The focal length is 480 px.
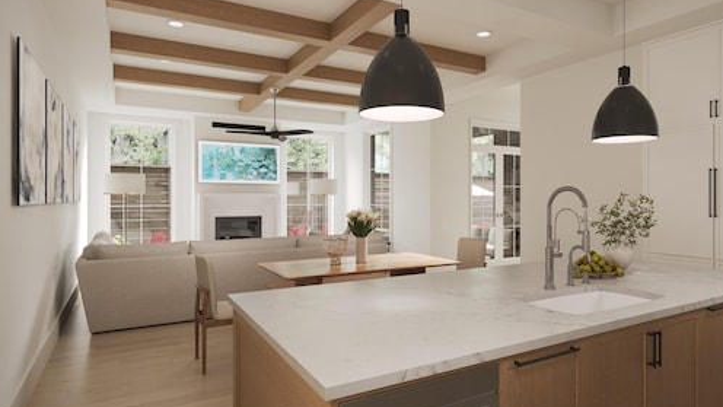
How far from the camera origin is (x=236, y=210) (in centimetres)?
818

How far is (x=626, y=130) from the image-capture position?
2.26 metres

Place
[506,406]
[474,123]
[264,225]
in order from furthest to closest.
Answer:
[264,225]
[474,123]
[506,406]

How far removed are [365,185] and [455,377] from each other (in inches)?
284

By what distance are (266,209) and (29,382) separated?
5.52m

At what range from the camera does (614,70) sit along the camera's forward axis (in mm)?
4272

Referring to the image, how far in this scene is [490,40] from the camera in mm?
4865

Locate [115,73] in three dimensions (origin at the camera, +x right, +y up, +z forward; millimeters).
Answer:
(-3079, 1637, 6270)

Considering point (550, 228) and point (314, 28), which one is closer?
point (550, 228)

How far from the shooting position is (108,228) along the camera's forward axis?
7653 millimetres

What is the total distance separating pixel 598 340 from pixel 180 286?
155 inches

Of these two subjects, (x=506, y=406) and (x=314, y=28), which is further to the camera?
(x=314, y=28)

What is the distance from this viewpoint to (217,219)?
8.09 metres

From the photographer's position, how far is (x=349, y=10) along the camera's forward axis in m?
4.05

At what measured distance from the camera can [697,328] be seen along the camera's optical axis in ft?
6.23

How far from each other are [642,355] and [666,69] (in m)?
3.07

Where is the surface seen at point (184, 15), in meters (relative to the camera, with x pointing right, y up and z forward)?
(-1.38, 1.48, 3.86)

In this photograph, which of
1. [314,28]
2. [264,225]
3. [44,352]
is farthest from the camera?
[264,225]

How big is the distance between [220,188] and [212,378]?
5.24 meters

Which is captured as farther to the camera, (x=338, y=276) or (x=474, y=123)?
(x=474, y=123)

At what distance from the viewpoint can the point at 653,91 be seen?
391 centimetres

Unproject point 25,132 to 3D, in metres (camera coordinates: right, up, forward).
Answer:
(-1.88, 0.40, 2.83)

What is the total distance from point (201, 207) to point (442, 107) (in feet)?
22.6
